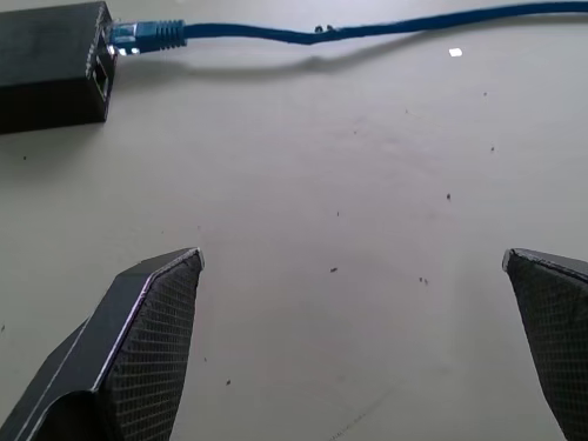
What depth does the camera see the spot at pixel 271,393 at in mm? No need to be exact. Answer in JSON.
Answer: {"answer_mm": 103}
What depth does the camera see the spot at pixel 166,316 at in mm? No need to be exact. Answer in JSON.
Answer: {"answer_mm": 78}
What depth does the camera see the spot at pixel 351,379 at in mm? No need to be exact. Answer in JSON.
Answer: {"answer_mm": 107}
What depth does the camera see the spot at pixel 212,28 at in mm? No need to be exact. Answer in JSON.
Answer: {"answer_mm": 179}
